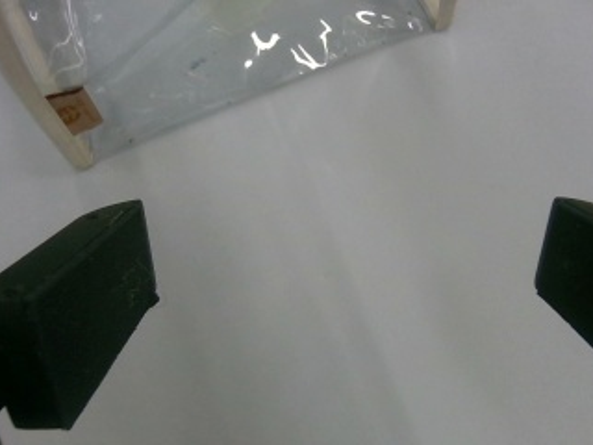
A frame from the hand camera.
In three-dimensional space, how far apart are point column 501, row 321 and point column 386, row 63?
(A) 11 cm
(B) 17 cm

B

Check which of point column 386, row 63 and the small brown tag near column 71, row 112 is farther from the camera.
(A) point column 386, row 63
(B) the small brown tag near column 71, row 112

A

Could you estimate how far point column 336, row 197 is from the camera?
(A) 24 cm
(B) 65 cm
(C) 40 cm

A

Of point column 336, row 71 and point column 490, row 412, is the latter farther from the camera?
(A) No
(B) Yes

A

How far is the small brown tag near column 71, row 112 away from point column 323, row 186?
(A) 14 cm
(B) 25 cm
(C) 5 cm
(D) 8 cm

A

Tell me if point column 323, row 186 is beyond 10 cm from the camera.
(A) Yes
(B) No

A

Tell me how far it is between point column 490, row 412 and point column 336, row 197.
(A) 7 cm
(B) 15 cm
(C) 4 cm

B

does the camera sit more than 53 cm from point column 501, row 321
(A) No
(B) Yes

A

